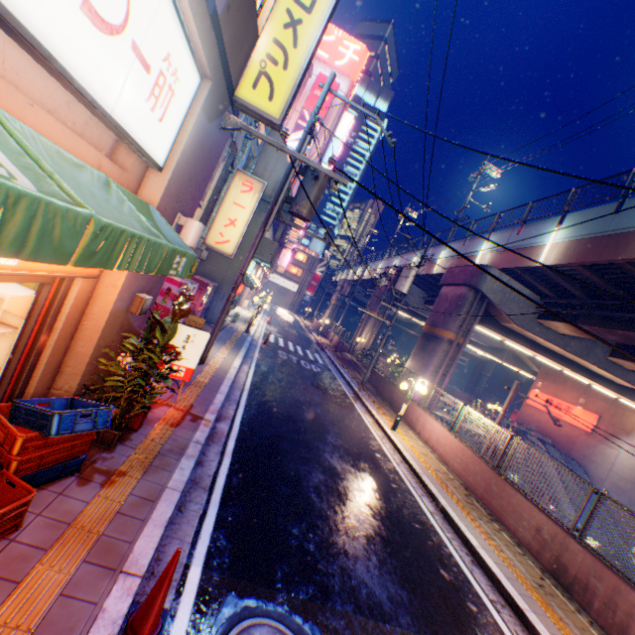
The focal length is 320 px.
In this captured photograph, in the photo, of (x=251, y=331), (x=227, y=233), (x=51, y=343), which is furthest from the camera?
(x=251, y=331)

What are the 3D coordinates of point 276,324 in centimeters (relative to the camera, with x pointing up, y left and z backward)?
(-73, 405, -3125)

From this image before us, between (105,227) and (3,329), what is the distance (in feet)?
9.04

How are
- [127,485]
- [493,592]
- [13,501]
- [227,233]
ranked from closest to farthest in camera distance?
1. [13,501]
2. [127,485]
3. [493,592]
4. [227,233]

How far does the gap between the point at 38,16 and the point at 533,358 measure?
41.1m

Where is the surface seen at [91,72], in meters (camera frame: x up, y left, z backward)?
(1.92, 1.77, -2.50)

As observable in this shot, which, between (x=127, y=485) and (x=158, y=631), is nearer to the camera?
(x=158, y=631)

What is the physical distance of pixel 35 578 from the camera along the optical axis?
2.84m

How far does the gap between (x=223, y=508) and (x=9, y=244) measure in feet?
15.9

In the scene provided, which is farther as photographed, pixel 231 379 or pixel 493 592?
pixel 231 379

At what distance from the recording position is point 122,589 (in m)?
3.07

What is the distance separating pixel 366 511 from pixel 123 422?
16.6ft

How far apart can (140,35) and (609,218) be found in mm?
16066

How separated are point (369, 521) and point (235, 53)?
8392mm

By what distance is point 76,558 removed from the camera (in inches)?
124

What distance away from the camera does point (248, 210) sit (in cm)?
1308

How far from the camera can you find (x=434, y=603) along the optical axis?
5.05 meters

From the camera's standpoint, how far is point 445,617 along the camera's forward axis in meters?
4.88

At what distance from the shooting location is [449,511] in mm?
8023

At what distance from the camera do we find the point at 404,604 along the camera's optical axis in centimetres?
476

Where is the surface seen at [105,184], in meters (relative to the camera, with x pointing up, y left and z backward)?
(1.26, 2.00, -3.00)

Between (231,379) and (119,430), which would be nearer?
(119,430)

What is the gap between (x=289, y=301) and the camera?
210 feet
